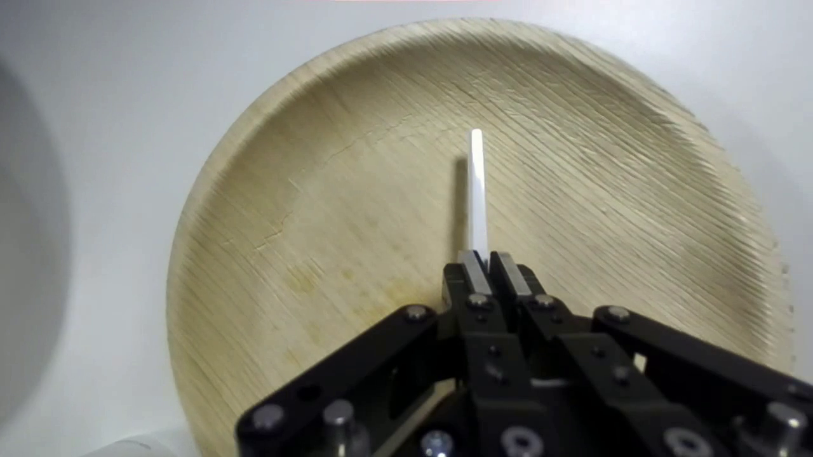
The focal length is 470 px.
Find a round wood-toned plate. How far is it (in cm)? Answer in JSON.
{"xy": [320, 235], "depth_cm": 21.1}
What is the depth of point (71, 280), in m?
0.24
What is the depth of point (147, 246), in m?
0.23
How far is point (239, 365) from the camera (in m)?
0.21
